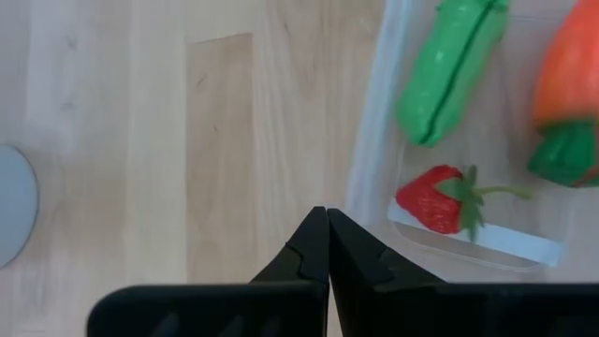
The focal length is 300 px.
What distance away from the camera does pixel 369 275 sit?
0.205 feet

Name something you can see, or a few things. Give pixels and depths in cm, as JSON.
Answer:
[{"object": "strawberry", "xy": [438, 198], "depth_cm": 13.6}, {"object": "orange carrot", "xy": [568, 84], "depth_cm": 12.6}]

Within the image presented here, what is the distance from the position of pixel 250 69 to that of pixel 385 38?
0.274 feet

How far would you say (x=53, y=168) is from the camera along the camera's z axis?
220mm

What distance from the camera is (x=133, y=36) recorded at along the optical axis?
216 millimetres

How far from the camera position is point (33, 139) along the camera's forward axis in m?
0.23

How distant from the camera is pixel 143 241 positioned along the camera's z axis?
19.7cm

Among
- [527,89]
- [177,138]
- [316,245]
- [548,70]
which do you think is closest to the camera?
[316,245]

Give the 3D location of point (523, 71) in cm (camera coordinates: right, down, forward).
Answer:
(11.5, -5.2, 15.5)

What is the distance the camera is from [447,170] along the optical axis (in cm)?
14.0

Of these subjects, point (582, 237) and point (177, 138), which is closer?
point (582, 237)

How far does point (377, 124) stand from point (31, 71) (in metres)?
0.27

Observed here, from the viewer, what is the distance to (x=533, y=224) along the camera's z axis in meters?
0.15

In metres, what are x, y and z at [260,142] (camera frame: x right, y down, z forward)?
(-0.025, -0.018, 0.185)

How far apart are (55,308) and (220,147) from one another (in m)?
0.16

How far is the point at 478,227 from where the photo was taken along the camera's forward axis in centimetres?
15.4

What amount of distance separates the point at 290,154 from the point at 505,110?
11.7 cm

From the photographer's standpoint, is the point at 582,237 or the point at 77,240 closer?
the point at 582,237
